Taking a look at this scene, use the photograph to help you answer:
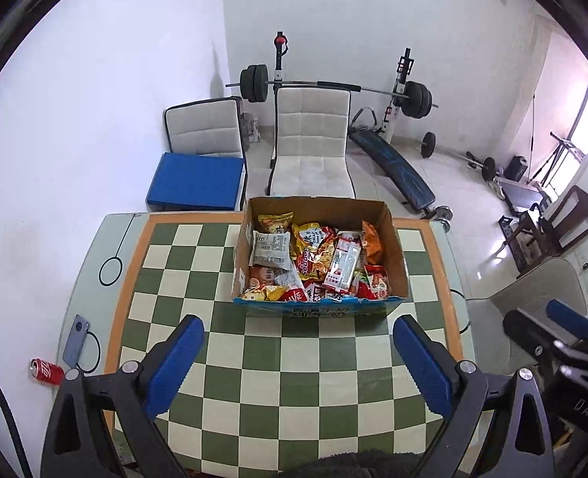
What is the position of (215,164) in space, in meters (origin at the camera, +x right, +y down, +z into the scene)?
(-0.384, -0.364, 1.083)

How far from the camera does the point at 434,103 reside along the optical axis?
1811 mm

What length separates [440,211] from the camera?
5.219ft

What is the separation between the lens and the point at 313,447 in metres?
0.332

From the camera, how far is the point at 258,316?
1.636ft

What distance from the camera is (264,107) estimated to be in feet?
6.662

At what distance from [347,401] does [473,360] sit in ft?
1.136

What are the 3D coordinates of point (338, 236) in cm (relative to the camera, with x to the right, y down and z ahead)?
(10.8, -0.6, 57.6)

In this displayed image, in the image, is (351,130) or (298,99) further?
(351,130)

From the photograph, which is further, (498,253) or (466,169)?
(466,169)

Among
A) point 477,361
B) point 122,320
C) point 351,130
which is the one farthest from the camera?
point 351,130

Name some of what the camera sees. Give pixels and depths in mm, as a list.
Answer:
- checkered bench (319, 356): 449 mm

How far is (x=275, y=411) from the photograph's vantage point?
37.9 centimetres

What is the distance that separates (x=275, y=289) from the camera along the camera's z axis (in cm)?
45.1

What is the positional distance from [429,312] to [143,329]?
69.9 cm

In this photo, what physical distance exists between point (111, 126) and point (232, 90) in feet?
5.360

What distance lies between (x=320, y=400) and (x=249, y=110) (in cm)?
233.3

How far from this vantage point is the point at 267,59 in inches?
65.24
